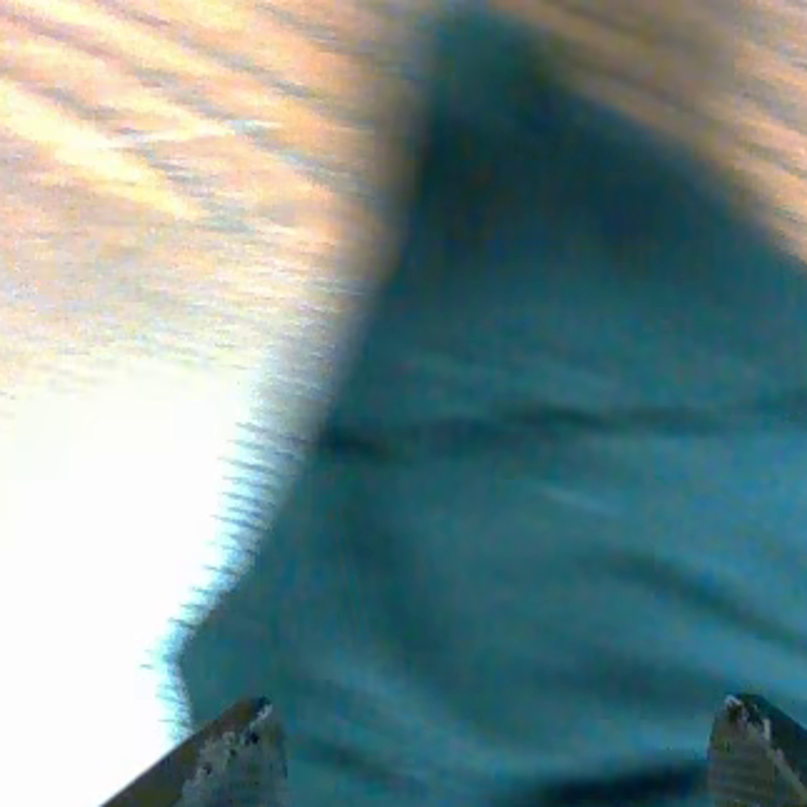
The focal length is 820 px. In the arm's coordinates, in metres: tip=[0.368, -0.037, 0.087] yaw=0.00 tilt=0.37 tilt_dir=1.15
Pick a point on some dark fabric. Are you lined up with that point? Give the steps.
Dark fabric: pixel (670, 490)
Going straight down, the gripper lands at: (430, 544)
Gap right in the picture ≈ 0.058 m
Gap up in the picture ≈ 0.012 m
Picture right, in the arm's axes = (cos(yaw), sin(yaw)) = (cos(0.00), sin(0.00)) = (1.000, 0.000)
Picture up, in the arm's axes = (-sin(yaw), cos(yaw)) = (0.000, 1.000)
Move = gap right · picture right + gap up · picture up = 0.058 · (1.000, 0.000) + 0.012 · (0.000, 1.000) = (0.058, 0.012) m
Target = tip + move = (0.368, -0.037) + (0.058, 0.012) = (0.426, -0.025) m
Distance to move = √(0.058² + 0.012²) = 0.059 m
Lined up (within 0.02 m)? 0.059 ≥ 0.02, so no
